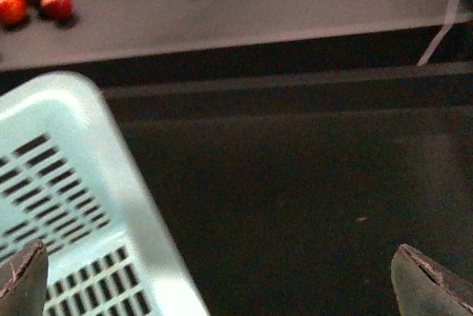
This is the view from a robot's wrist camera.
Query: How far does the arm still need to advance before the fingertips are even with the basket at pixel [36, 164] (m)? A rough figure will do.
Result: 0.18
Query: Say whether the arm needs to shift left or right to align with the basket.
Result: left
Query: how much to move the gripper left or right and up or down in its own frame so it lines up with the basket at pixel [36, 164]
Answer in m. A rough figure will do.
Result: 0.11 left; 0.08 down
